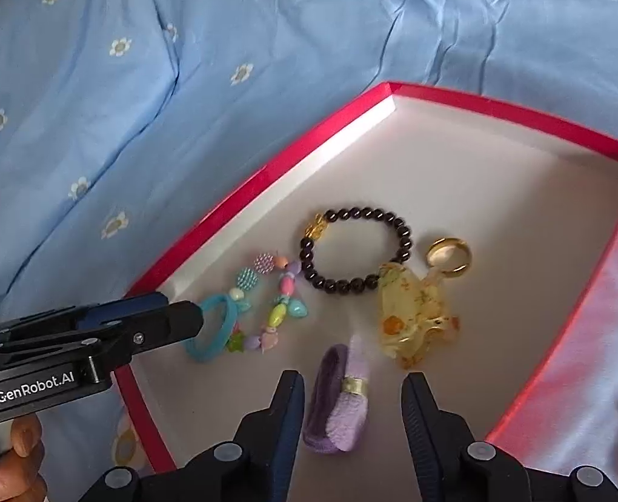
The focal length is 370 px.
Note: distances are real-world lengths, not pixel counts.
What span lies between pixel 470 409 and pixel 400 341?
0.040 metres

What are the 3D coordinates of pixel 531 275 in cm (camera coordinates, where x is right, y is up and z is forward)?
(10.5, -1.0, 15.4)

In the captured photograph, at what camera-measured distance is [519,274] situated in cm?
15.7

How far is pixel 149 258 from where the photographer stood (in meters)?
0.335

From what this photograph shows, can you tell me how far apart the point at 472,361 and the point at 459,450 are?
0.253 feet

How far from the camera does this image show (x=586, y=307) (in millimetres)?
132

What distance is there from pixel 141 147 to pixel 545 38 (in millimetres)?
612

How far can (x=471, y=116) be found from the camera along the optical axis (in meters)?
0.239

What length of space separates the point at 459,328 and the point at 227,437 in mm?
122

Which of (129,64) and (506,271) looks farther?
(129,64)

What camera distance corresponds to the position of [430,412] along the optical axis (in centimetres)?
8.8

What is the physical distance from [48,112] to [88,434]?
2.128ft

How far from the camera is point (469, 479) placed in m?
0.065

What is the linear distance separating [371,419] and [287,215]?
0.152 m

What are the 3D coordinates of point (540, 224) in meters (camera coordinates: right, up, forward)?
(0.121, 0.016, 0.169)

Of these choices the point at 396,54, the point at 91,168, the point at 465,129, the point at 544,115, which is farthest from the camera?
the point at 91,168

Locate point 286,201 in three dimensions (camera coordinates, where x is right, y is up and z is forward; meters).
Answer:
(-0.017, 0.036, 0.266)

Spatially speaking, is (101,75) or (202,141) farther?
(101,75)

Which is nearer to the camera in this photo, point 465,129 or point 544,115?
point 544,115

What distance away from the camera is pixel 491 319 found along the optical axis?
0.149 m

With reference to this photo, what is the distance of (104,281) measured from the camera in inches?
14.04

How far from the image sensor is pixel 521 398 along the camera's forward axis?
99 mm

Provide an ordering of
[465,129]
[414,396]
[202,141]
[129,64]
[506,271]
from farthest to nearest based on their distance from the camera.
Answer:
1. [129,64]
2. [202,141]
3. [465,129]
4. [506,271]
5. [414,396]
